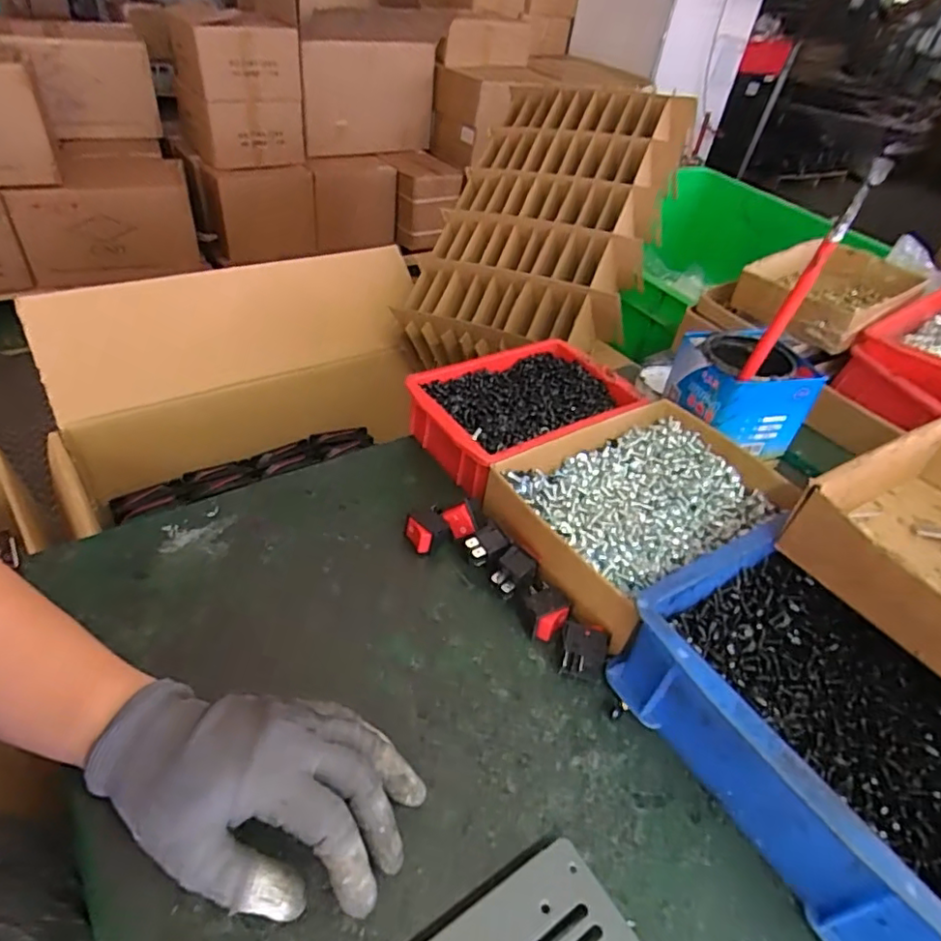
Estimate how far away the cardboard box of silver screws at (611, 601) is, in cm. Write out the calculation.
Edge pixels: (574, 617), (760, 460)
Physical size ~ 19.8 cm
Size in the image = sqrt((760 - 574)**2 + (617 - 460)**2) = 243 px
Focal length ~ 590 px
Depth = focal length * physical size / size in the image = 590 * 19.8 / 243 = 48.1 cm
